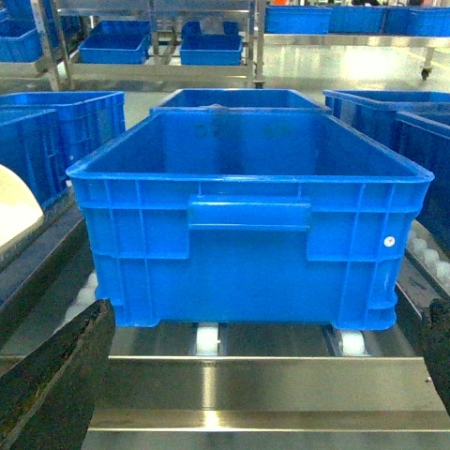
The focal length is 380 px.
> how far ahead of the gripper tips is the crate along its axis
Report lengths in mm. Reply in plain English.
That'd be 200 mm.
